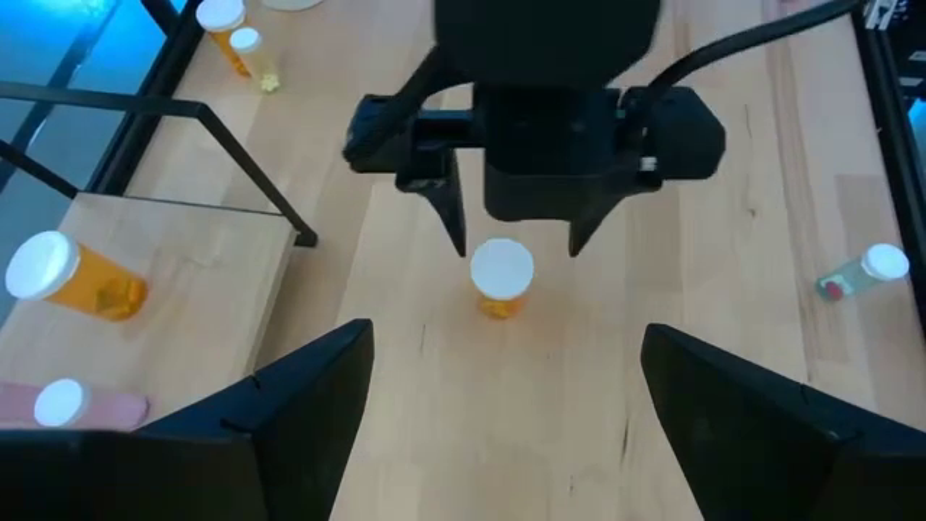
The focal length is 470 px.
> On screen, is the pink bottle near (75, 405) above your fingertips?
No.
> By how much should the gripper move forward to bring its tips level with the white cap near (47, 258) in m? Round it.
Something like 0.18 meters.
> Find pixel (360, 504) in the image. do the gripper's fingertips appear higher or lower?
In the image, the gripper's fingertips appear higher than pixel (360, 504).
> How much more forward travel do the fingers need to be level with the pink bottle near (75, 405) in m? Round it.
Around 0.13 meters to go.
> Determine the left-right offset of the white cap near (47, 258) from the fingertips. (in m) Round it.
It comes to 0.28 meters to the left.
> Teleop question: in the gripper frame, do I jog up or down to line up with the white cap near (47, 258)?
In the gripper's own frame, pointing straight at the white cap near (47, 258) requires the gripper to move down.
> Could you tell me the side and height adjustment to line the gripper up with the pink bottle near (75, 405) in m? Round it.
Correction is 0.24 meters to the left and 0.11 meters down.
